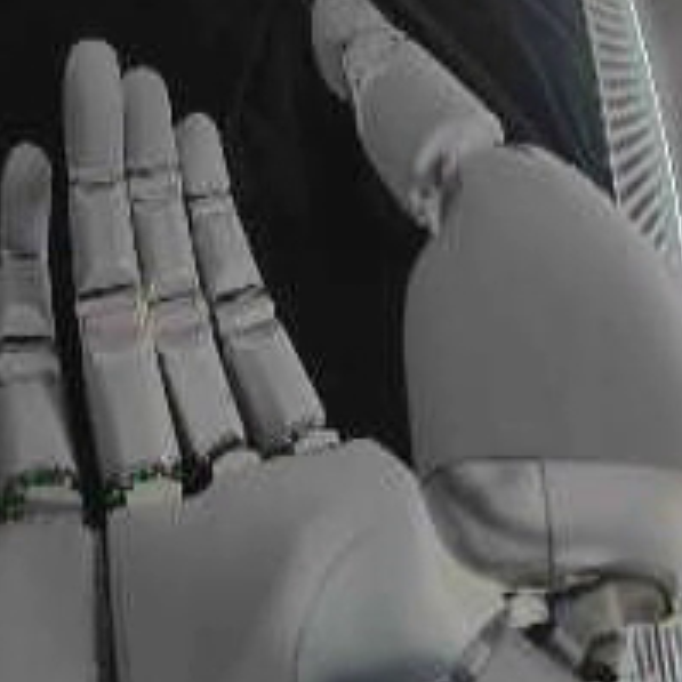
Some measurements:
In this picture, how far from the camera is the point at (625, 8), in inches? 55.4
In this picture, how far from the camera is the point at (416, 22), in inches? 32.4
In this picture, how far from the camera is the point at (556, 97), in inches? 48.1
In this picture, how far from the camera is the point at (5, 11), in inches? 14.4
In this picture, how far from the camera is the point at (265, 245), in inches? 22.7
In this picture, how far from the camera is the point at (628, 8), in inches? 54.8
